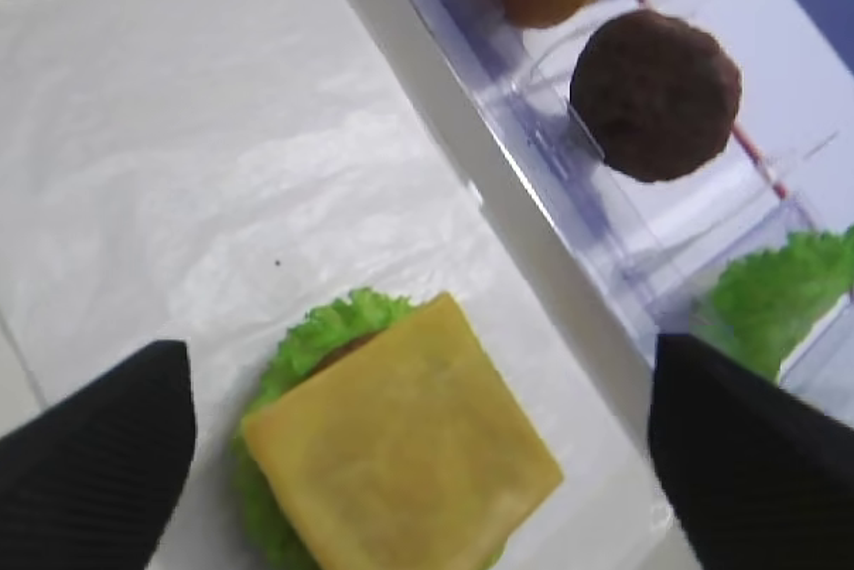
(1) Which way and how far, horizontally and vertically, to line the fingers up with the cheese?
Solution: It needs 0.4 cm left and 8.5 cm down.
(2) Robot, how far forward along the gripper's pointing direction is the cheese from your fingertips?
Solution: 8.1 cm.
